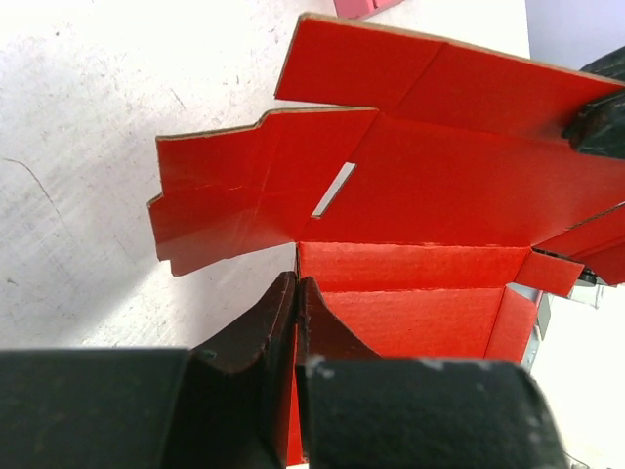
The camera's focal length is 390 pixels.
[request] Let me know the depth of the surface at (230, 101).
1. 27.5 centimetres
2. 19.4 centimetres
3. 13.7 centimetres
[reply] 2. 19.4 centimetres
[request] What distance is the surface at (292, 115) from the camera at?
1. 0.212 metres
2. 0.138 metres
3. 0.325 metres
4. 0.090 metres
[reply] 4. 0.090 metres
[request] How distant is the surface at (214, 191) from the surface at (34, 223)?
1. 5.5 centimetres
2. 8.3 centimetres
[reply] 2. 8.3 centimetres
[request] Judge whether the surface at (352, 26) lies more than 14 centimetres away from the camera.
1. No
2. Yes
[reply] 1. No
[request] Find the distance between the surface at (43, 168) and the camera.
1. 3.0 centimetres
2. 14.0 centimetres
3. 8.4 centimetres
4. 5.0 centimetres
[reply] 2. 14.0 centimetres
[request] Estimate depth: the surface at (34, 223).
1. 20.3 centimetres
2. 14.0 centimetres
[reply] 2. 14.0 centimetres
